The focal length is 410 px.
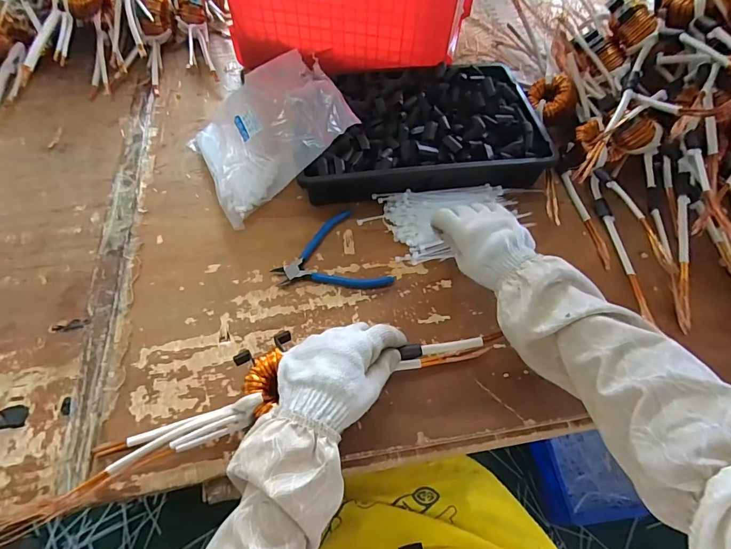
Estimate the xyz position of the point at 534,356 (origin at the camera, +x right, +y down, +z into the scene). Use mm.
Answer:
(170, 83, 416)

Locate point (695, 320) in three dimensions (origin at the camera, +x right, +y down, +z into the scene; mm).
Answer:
(408, 57, 510)

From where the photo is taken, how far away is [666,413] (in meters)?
0.304

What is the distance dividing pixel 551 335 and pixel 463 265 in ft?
0.407

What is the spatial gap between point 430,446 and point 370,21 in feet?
2.063

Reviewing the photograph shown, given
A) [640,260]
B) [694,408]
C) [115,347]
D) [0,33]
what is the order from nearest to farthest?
[694,408]
[115,347]
[640,260]
[0,33]

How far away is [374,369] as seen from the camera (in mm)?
397

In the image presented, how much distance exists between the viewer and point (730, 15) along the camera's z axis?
1.698ft

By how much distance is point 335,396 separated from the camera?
354 millimetres

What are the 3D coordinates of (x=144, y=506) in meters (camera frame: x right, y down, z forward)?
(-0.541, 0.568, 1.010)

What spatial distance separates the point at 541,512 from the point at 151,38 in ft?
4.495

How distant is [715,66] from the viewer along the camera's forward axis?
1.723 ft

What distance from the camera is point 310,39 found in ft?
2.292

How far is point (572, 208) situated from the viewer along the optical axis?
0.607 metres

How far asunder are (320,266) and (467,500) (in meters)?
0.320

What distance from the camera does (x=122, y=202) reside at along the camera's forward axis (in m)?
0.580

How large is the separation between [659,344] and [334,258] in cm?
35.9

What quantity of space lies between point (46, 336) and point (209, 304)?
0.178m

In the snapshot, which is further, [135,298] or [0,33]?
[0,33]

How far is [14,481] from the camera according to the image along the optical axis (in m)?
0.387

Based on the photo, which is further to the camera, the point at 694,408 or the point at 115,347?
the point at 115,347

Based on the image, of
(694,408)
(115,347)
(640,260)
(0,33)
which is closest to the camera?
(694,408)

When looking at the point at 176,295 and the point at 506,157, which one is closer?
the point at 176,295
